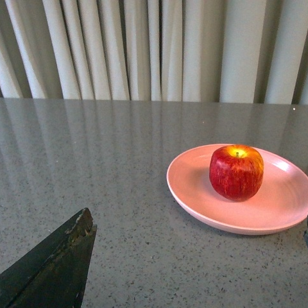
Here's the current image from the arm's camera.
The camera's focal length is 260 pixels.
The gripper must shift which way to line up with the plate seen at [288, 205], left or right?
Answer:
right
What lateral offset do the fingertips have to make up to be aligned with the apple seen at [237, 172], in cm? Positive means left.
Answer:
-6.8
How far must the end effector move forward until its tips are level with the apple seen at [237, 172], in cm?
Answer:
17.6
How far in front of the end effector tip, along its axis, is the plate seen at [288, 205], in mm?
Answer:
176
